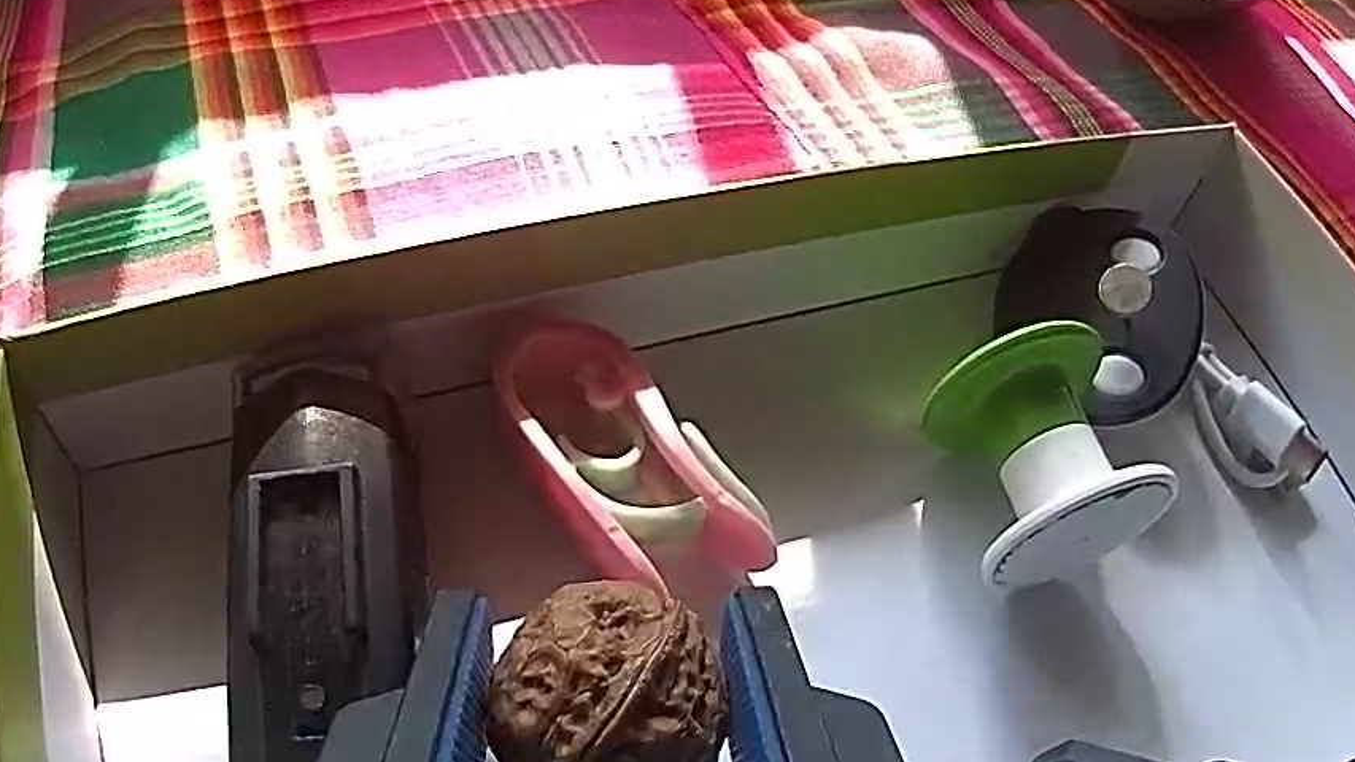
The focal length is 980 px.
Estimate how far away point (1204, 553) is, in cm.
15.6
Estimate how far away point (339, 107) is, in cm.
20.8
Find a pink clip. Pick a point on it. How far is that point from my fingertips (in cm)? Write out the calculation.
Where the fingertips would meet: at (599, 624), depth ≈ 13.1 cm
Pink clip: at (633, 477), depth ≈ 14.1 cm
Forward = object depth - fingertip depth = 14.1 - 13.1 = 1.0 cm
Right of the fingertips ≈ 0.5 cm
Down from the fingertips ≈ -1.9 cm
Distance = sqrt(forward^2 + right^2 + down^2) = sqrt(1.0^2 + 0.5^2 + (-1.9)^2) = 2.2 cm
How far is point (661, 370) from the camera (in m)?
0.17
